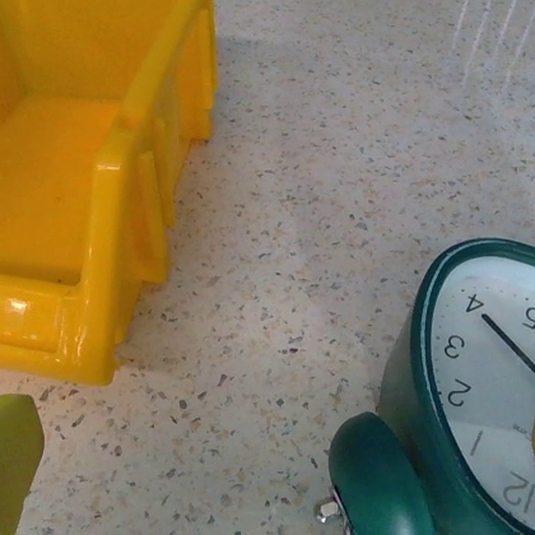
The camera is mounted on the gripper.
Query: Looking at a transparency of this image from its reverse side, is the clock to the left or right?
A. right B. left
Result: B. left
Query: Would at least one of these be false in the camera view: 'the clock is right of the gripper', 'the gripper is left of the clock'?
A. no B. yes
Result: A. no
